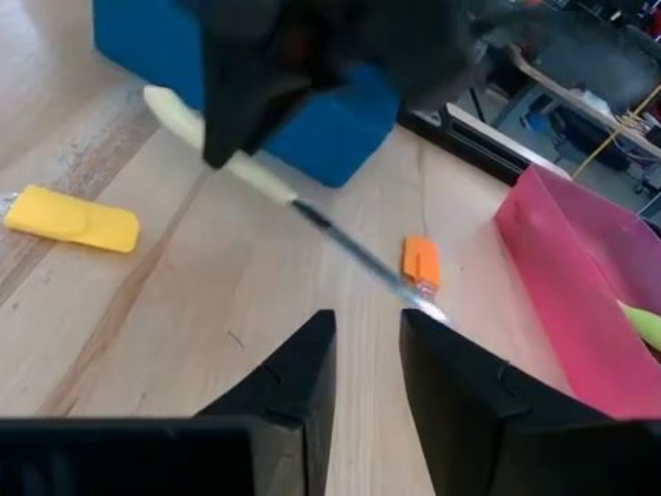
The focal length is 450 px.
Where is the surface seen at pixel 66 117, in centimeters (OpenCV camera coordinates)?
(-17.2, -8.5, 28.7)

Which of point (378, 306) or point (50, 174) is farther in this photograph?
point (378, 306)

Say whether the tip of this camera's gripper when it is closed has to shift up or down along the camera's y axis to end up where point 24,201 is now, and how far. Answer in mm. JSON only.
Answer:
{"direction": "up", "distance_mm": 43}

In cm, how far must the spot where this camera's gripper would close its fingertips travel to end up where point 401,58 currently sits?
12.4

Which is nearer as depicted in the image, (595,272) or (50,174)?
(50,174)

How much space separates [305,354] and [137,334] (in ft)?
0.53

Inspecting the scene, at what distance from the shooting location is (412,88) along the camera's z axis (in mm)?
186

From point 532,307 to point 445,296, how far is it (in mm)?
109

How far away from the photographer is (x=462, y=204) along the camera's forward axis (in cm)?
48.2

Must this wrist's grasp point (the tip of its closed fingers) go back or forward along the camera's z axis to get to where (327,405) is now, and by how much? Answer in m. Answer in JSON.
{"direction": "back", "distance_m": 0.029}

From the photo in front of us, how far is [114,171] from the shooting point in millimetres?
275

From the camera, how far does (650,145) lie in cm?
208.3

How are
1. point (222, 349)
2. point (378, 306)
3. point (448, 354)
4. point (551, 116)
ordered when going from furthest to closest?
point (551, 116)
point (378, 306)
point (222, 349)
point (448, 354)

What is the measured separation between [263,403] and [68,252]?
8.04 inches

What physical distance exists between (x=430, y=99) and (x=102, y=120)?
0.23 m

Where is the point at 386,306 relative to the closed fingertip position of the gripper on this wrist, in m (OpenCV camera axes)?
(0.030, 0.022, 0.202)

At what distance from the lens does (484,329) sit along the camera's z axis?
0.35 m

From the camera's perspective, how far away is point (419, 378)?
8.9 cm

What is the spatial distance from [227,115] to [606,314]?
310 mm

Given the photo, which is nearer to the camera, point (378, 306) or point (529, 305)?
point (378, 306)

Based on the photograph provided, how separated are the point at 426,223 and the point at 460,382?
35.7 centimetres

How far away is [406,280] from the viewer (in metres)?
0.34

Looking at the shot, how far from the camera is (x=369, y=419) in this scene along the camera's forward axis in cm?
24.2

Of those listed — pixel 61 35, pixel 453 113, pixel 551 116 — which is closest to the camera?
pixel 61 35

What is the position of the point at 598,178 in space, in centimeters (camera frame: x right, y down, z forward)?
(203.1, -52.7, 339.8)

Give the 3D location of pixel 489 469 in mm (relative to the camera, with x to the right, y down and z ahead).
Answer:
(22, 30, 61)

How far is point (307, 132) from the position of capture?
13.81 inches
